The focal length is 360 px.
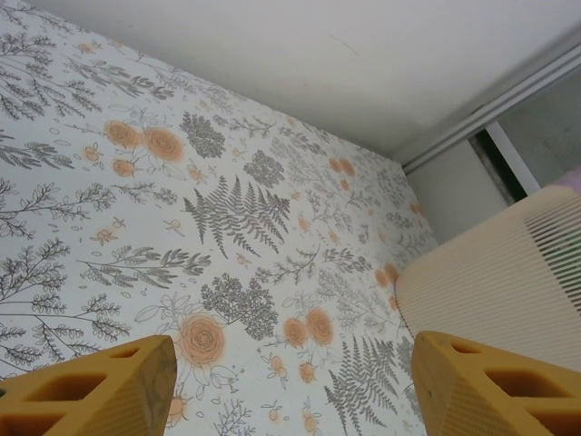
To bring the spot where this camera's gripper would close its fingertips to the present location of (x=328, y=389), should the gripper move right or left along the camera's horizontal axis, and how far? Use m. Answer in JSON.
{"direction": "right", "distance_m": 0.040}

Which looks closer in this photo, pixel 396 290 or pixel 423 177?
pixel 396 290

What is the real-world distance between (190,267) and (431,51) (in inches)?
22.61

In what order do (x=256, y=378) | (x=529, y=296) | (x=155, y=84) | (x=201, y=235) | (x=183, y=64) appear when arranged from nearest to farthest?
1. (x=256, y=378)
2. (x=201, y=235)
3. (x=155, y=84)
4. (x=529, y=296)
5. (x=183, y=64)

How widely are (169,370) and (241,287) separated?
0.828 feet

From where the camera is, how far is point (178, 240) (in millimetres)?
317

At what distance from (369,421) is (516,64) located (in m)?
0.753

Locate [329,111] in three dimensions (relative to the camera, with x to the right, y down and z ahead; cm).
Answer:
(8.3, -20.8, 69.6)

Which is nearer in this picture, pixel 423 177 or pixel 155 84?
pixel 155 84

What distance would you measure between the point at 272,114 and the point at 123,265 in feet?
1.144

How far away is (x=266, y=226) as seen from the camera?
40.9 cm

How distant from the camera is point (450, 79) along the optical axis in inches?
28.20

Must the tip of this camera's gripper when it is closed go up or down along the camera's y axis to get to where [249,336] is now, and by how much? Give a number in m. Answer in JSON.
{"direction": "down", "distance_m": 0.071}

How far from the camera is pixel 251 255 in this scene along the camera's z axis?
0.370 metres

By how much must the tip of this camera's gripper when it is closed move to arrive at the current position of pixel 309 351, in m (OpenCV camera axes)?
(0.021, 0.100, 0.267)

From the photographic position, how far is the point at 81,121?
30.6cm

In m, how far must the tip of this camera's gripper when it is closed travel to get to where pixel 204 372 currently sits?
0.211

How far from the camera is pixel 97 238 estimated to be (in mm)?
267

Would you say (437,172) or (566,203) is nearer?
(566,203)

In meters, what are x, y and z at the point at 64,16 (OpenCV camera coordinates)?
(-0.252, -0.229, 0.403)

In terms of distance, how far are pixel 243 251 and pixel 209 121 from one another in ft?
0.557

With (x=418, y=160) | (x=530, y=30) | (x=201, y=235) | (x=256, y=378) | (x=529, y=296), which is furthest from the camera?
(x=418, y=160)

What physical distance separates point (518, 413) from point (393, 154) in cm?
91.1

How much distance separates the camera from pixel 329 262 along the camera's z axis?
46.0 cm

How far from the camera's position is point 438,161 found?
887mm

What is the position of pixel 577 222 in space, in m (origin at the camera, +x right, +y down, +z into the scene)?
(0.323, 0.005, 0.392)

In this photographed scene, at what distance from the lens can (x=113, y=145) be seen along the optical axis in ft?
1.041
